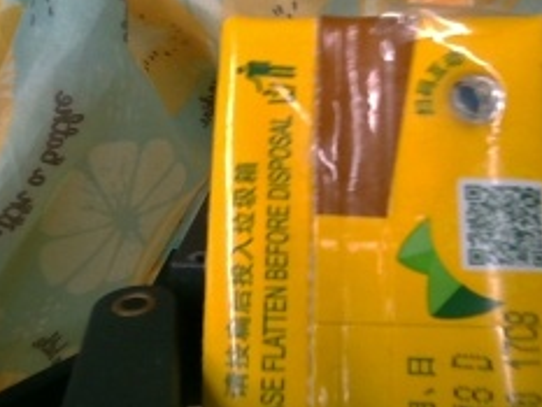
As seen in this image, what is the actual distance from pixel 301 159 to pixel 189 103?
8.4cm

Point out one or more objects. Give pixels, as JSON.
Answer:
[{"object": "yellow cardboard drink carton", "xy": [382, 240]}]

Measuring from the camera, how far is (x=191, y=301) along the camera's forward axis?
0.257ft

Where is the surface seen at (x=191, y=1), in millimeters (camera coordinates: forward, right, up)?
(116, -18, 47)

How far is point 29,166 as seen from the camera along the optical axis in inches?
3.51

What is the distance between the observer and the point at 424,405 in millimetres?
62

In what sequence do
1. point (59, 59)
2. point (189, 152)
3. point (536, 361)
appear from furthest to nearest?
point (189, 152)
point (59, 59)
point (536, 361)

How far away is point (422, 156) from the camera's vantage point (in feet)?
0.212

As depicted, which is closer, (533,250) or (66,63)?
(533,250)

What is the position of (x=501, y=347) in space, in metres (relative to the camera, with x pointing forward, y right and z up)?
(0.061, 0.028, -0.018)

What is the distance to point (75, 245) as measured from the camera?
0.364 feet

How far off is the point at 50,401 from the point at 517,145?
71mm

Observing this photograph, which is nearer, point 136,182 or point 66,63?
point 66,63

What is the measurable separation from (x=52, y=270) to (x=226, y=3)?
0.070m

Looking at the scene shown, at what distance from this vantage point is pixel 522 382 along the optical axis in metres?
0.061

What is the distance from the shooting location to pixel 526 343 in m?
0.061

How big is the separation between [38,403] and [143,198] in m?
0.060

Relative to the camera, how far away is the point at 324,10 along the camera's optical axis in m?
0.118
